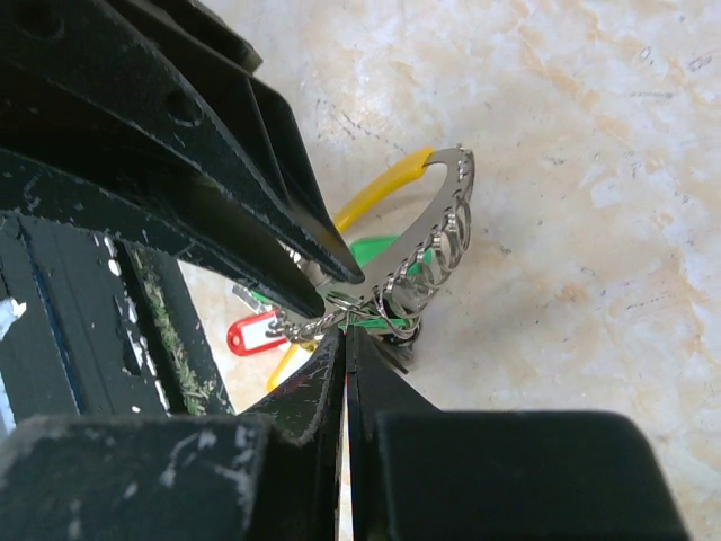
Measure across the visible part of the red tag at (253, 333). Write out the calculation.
Real size ≈ 2.2 cm
Opposite edges: (248, 318), (260, 352)
Size in pixels = √((260 − 248)² + (352 − 318)²) = 36 px
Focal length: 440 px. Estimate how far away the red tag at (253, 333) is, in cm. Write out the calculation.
Depth = focal length × real size ÷ size in pixels = 440 × 2.2 ÷ 36 = 26.9 cm
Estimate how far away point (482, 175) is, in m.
0.242
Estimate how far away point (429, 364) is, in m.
0.246
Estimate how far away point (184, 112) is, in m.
0.110
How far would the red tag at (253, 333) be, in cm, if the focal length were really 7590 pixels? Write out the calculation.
Depth = focal length × real size ÷ size in pixels = 7590 × 2.2 ÷ 36 = 463.8 cm
